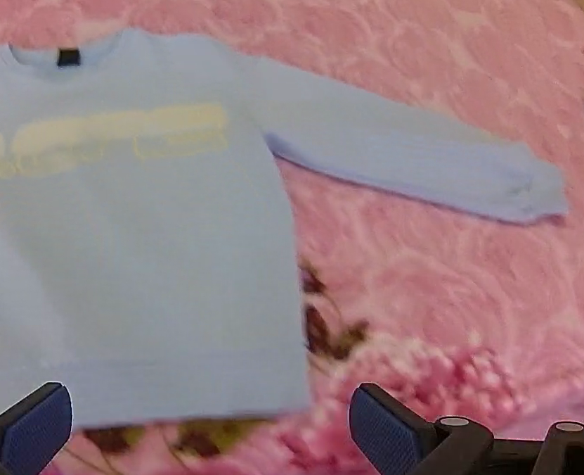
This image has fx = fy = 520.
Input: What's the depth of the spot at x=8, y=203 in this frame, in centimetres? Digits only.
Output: 49.6
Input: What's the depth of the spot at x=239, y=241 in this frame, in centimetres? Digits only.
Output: 50.5
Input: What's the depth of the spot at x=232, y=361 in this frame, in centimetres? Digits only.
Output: 43.9
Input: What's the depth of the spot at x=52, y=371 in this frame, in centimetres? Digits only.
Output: 40.7
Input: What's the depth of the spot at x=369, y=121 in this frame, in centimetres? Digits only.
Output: 62.0
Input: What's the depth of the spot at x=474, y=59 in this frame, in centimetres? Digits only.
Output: 74.2
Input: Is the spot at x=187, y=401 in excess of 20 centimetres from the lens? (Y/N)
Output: Y
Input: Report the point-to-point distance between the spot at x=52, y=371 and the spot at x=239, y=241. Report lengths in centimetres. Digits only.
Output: 21.3
